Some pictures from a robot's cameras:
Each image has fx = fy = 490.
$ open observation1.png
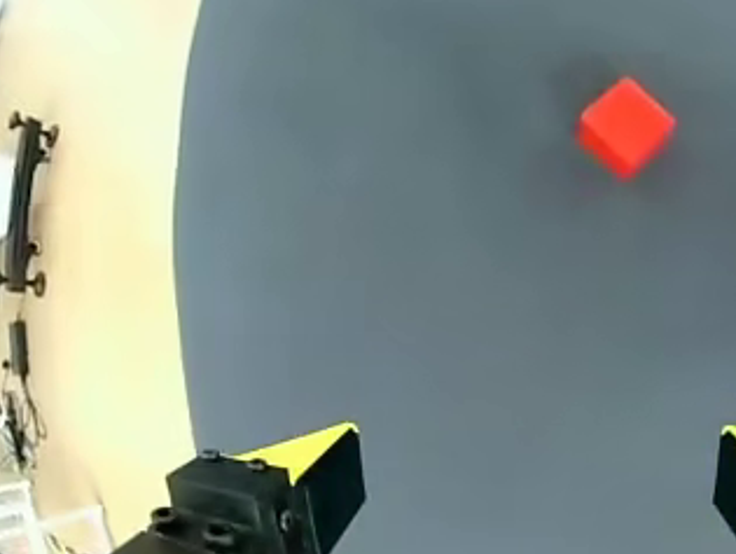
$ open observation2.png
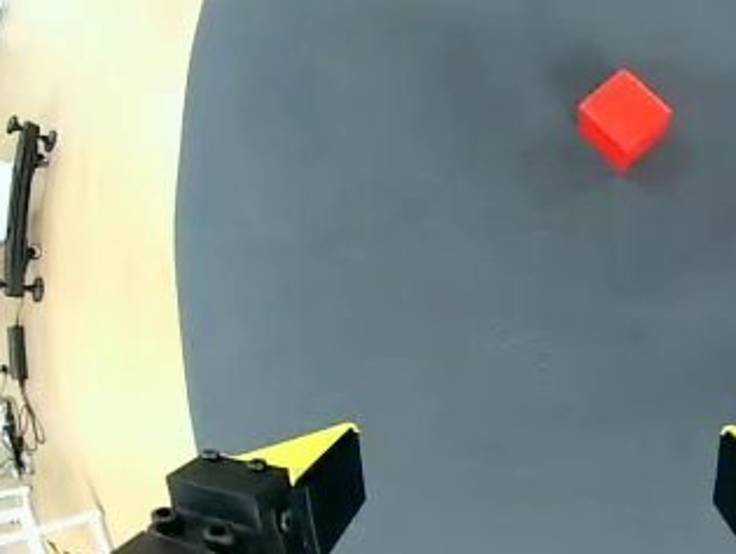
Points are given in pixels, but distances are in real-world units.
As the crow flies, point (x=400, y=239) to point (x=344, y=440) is 14.7 centimeters.
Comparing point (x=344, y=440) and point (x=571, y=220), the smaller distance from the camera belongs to point (x=344, y=440).
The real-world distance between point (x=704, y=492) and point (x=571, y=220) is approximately 14.8 centimeters.
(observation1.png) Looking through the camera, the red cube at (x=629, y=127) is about 17.7 centimeters away.
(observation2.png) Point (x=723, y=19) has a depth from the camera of 18.7 centimeters.
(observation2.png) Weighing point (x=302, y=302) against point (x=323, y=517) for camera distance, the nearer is point (x=323, y=517).
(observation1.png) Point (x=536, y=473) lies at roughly 20.8 centimeters from the camera.
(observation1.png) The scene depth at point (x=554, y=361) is 20.8 centimeters.
